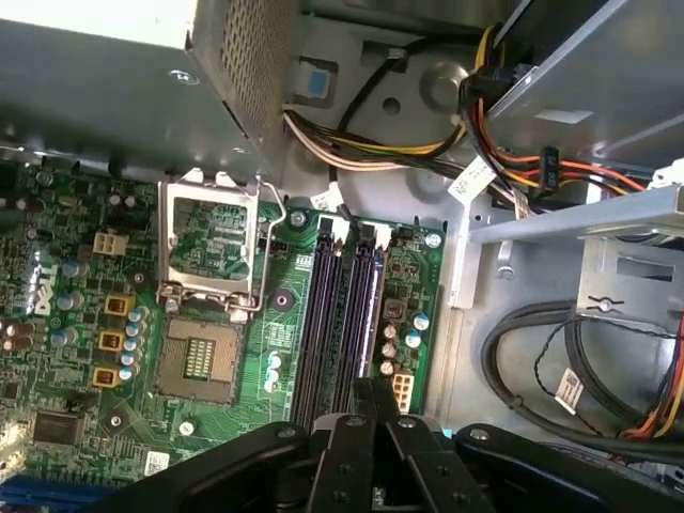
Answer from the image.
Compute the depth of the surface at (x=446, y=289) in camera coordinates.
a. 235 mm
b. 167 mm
a

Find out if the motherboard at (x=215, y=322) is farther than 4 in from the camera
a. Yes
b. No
a

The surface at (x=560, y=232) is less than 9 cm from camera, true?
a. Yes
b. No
b

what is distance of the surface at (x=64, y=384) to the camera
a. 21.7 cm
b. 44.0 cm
a

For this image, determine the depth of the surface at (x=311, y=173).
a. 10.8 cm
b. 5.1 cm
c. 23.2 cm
c

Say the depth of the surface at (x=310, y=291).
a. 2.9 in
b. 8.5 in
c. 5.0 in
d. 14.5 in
b

